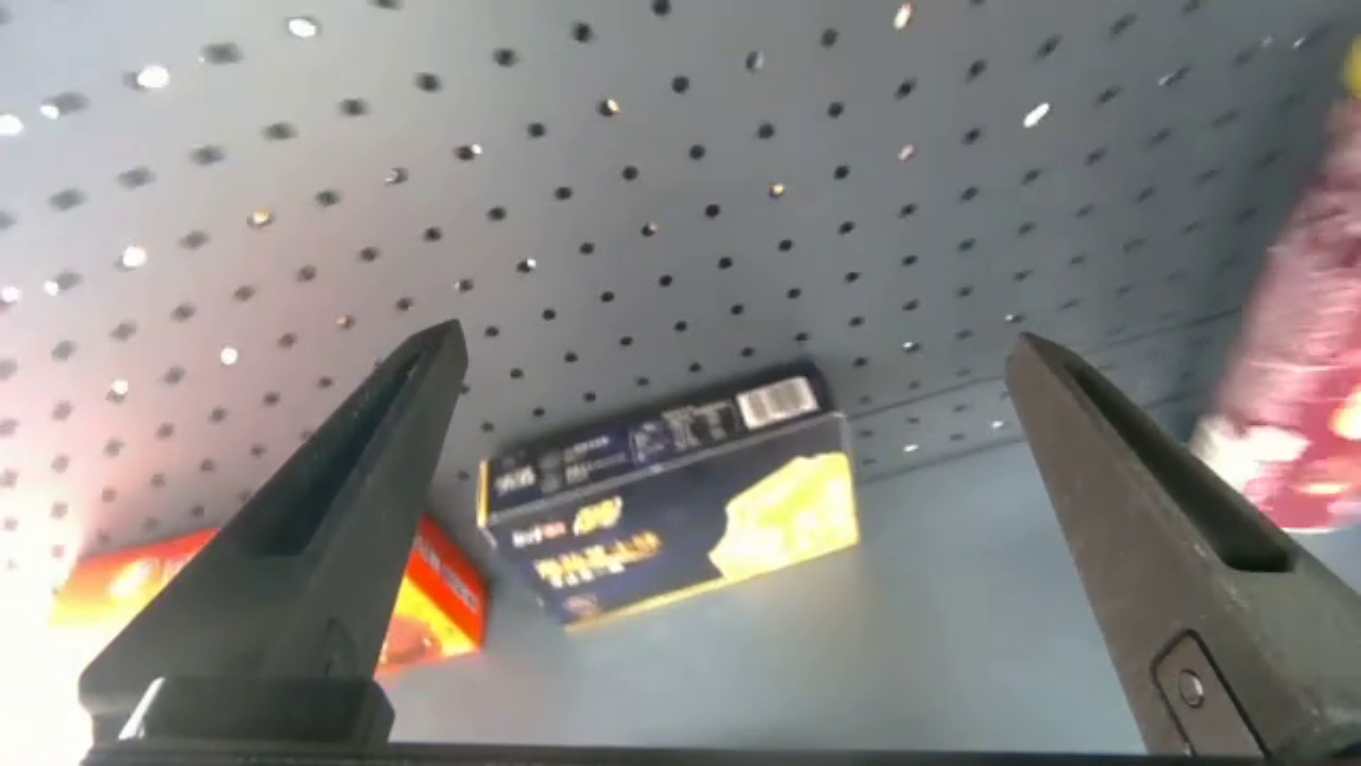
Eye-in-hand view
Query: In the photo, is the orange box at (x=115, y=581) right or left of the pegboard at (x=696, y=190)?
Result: left
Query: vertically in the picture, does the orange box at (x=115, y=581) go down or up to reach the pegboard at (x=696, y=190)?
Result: up
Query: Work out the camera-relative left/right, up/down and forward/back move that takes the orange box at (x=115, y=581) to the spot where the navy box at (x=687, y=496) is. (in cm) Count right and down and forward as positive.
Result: [26.4, -4.2, -1.1]
